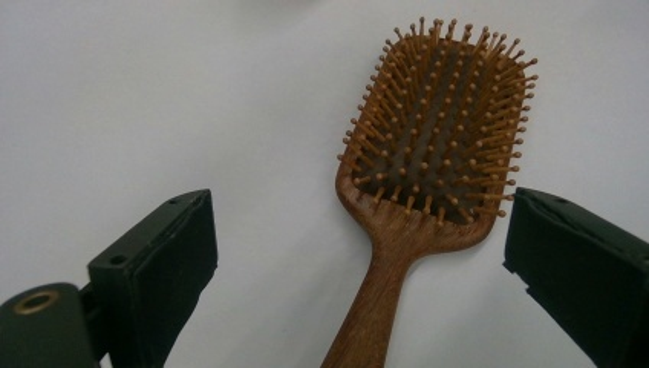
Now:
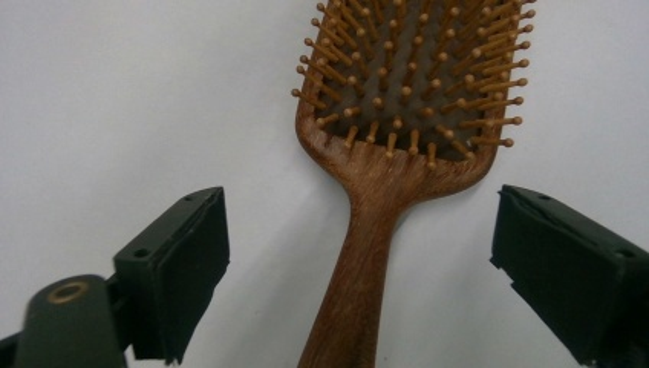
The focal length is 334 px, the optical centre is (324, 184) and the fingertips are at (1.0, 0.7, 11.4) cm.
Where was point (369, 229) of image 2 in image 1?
[386, 269]
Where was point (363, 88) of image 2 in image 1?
[392, 159]
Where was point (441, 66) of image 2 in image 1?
[452, 151]
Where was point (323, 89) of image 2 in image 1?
[361, 157]
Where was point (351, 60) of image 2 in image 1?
[384, 138]
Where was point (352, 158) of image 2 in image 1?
[378, 212]
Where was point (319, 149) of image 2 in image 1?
[352, 202]
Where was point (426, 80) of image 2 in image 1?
[440, 159]
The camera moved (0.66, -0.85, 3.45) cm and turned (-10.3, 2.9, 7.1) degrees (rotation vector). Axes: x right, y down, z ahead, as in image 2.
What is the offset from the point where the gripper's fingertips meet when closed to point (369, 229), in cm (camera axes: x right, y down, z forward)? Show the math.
Match in image 1: (386, 269)
Lens distortion: small
Without the rotation = (386, 269) rotated by (10.3, -2.9, -7.1) degrees = (373, 200)
Shift in y = 200 − 229 = -29 px
Pixels from centre = 200 − 184 = 16 px
Depth = (focal length × move down − pixels from centre × move ahead) ÷ shift = (334 × (-0.85) − 16 × 3.45) ÷ (-29) = (-283.9 − 55.2) ÷ (-29) = -339.1 ÷ (-29) = 11.7 cm
Right of the camera = (x − centre x) × depth ÷ focal length = (369 − 324) × 11.7 ÷ 334 = 1.6 cm
Down from the camera = (y − centre y) × depth ÷ focal length = (229 − 184) × 11.7 ÷ 334 = 1.6 cm
Offset = (right, down, depth) − fingertips = (1.6, 1.6, 11.7) − (1.0, 0.7, 11.4) = (0.6, 0.9, 0.3) cm
Is that point where the fingertips would close? yes
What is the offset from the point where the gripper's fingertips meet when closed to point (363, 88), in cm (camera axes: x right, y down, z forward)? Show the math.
Match in image 1: (392, 159)
Lens distortion: small
Without the rotation = (392, 159) rotated by (10.3, -2.9, -7.1) degrees = (369, 90)
Shift in x = 369 − 363 = 6 px, too small to triangulate
Depth ≈ 12.8 cm
Right of the camera = (x − centre x) × depth ÷ focal length = (363 − 324) × 12.8 ÷ 334 = 1.5 cm
Down from the camera = (y − centre y) × depth ÷ focal length = (88 − 184) × 12.8 ÷ 334 = -3.7 cm
Offset = (right, down, depth) − fingertips = (1.5, -3.7, 12.8) − (1.0, 0.7, 11.4) = (0.5, -4.4, 1.4) cm
Is that point where the fingertips would close? no
